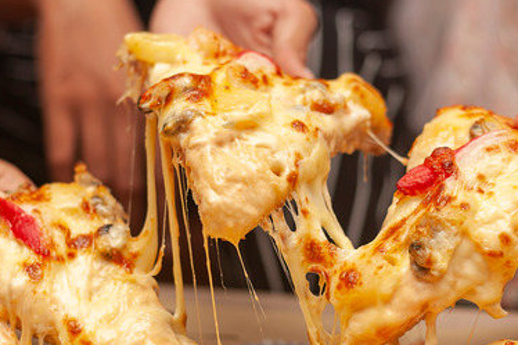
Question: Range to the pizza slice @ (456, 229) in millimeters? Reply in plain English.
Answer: Around 530 millimeters.

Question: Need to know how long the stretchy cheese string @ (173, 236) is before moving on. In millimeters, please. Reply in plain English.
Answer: It's 88 millimeters long.

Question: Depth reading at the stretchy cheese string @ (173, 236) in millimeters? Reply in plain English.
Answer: About 583 millimeters.

